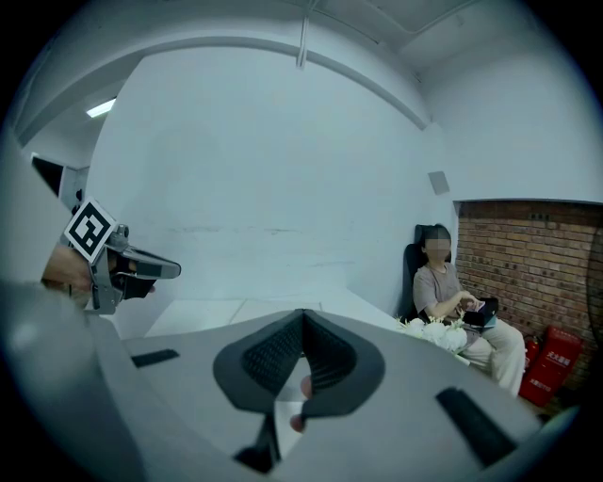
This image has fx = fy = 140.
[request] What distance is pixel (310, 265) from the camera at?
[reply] 64.4 cm
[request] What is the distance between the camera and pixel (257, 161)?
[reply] 52.2 cm
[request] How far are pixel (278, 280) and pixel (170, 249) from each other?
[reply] 46.3 cm
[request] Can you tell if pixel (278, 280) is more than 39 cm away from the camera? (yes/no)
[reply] Yes
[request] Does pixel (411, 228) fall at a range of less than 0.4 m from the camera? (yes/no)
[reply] No
